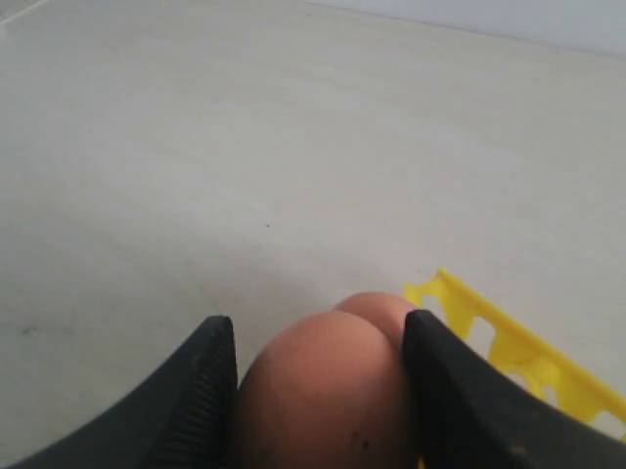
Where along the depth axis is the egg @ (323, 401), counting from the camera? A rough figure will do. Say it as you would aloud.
Four inches

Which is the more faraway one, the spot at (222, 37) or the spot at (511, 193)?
The spot at (222, 37)

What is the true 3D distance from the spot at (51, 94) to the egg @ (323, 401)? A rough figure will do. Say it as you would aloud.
Sixteen inches

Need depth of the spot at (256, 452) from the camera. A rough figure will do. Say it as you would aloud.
Four inches

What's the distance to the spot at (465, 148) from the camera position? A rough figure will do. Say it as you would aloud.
Eleven inches

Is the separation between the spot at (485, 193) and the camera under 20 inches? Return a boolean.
True

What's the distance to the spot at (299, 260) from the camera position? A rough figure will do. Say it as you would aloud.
Ten inches

